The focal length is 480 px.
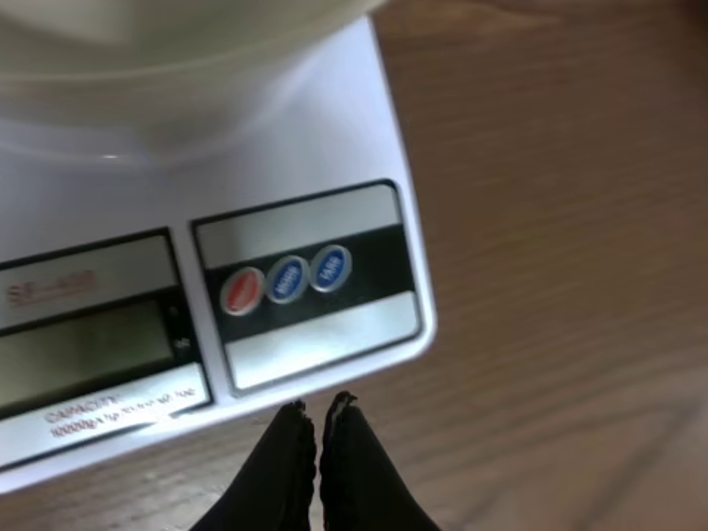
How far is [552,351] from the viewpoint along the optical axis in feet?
0.662

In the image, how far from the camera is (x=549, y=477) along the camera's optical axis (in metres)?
0.198

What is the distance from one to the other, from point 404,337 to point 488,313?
4.5 centimetres

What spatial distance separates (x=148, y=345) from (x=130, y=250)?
28 mm

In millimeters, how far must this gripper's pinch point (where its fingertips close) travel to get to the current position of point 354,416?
12

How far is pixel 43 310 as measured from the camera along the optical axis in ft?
0.411

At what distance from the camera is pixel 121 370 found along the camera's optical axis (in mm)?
134

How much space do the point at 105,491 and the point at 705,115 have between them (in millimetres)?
298

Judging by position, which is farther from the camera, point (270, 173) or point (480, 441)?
point (480, 441)

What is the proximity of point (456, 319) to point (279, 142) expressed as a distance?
0.095 meters

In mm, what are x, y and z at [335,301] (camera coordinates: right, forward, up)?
(-6, 155, -12)

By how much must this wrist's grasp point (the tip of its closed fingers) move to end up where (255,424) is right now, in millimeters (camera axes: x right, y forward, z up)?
(-26, 66, -20)

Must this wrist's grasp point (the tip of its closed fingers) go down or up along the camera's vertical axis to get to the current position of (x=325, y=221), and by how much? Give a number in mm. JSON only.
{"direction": "up", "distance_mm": 48}

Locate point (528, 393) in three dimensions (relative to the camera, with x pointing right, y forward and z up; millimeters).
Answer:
(70, 197, -51)

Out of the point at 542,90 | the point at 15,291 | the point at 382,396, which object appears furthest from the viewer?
the point at 542,90

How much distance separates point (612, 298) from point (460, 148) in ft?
0.311

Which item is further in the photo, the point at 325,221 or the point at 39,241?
the point at 325,221

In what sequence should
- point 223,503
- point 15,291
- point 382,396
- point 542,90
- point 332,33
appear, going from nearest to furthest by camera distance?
point 223,503 → point 15,291 → point 332,33 → point 382,396 → point 542,90

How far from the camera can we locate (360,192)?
15.5 cm

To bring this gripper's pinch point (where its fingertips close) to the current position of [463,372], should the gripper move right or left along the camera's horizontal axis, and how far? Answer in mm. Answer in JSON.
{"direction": "right", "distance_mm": 49}

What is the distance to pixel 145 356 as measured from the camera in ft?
0.446

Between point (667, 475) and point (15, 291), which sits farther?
point (667, 475)

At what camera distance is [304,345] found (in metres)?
0.153

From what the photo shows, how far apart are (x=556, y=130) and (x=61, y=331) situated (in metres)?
0.200

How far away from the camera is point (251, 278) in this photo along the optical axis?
0.145 metres

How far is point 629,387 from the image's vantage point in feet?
0.702

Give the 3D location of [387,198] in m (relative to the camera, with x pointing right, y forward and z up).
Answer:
(0.011, 0.158, 0.022)
